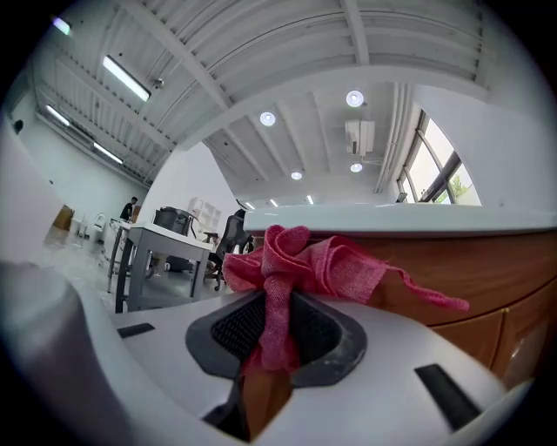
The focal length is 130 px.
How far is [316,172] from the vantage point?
6629 mm

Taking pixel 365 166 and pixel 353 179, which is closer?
pixel 365 166

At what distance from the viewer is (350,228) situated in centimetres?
10.4

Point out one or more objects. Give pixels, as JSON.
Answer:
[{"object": "cloth", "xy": [296, 261]}]

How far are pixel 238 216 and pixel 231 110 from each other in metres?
1.529

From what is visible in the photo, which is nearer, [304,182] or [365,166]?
[365,166]

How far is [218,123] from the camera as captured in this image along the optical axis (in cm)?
163.6

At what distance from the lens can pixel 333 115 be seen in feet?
12.086

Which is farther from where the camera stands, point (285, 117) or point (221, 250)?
point (285, 117)

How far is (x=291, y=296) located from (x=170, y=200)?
3517 millimetres

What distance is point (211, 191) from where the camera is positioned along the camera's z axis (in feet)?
12.007

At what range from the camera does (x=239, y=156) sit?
20.299 feet

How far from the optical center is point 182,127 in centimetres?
186.7

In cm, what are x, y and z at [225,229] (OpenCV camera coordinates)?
(-69.6, 7.1, 162.5)

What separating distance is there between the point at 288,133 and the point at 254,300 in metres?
6.253

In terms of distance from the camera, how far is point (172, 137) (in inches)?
81.46

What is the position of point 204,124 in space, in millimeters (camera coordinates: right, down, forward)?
(-1250, -1653, 1682)

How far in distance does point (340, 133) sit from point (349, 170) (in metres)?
2.050
